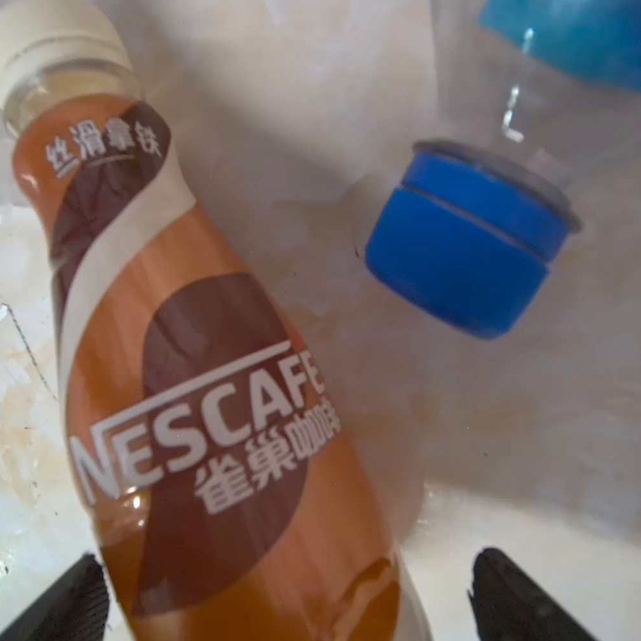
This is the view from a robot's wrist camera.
**Question:** Turn the picture upside down. Is the brown Nescafe bottle at pixel [222, 397] now to the left or right of the blue cap at pixel [463, 243]?
**Answer:** Right.

**Question:** If you edit the photo so the brown Nescafe bottle at pixel [222, 397] and the blue cap at pixel [463, 243] trade places, would the brown Nescafe bottle at pixel [222, 397] then be on the left or right of the blue cap at pixel [463, 243]?
**Answer:** Right.

